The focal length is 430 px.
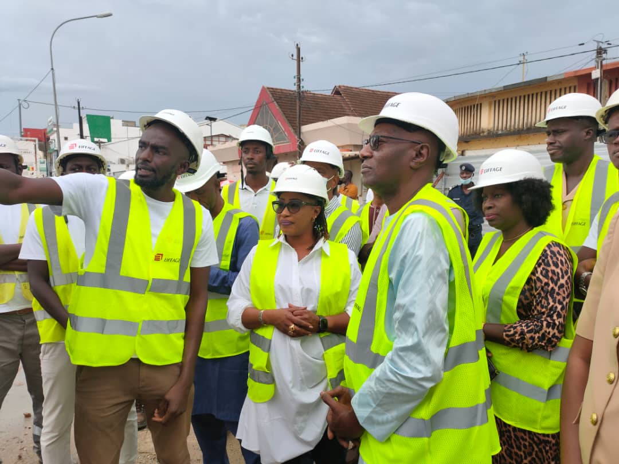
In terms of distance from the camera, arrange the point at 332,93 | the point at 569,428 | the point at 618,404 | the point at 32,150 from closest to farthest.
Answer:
1. the point at 618,404
2. the point at 569,428
3. the point at 332,93
4. the point at 32,150

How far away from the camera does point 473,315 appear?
62.5 inches

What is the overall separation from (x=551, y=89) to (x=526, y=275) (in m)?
14.0

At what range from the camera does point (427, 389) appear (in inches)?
57.6

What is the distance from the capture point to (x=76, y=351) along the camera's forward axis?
2.13m

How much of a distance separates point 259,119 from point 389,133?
25349 millimetres

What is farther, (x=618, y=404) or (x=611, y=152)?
(x=611, y=152)

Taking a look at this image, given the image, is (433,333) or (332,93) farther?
(332,93)

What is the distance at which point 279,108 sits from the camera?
78.8 feet

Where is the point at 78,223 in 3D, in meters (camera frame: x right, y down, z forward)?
(-1.62, -0.06, 3.00)

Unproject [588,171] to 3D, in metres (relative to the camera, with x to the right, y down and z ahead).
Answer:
(2.14, -0.46, 3.29)

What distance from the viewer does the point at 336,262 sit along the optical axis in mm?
2697

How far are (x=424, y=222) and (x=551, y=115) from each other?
2569mm

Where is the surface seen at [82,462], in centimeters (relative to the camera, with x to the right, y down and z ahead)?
(-117, 119, 222)

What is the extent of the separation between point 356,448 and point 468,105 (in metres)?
15.8

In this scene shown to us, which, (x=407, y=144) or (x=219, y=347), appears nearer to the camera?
(x=407, y=144)

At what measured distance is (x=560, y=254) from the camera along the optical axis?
2254 mm

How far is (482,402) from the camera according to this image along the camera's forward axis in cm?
161

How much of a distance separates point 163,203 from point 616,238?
2035 millimetres

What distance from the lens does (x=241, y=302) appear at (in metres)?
2.70

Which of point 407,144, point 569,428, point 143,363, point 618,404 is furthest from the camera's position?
point 143,363

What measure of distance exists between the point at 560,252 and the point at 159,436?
2.39 m

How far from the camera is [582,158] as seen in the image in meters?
3.34
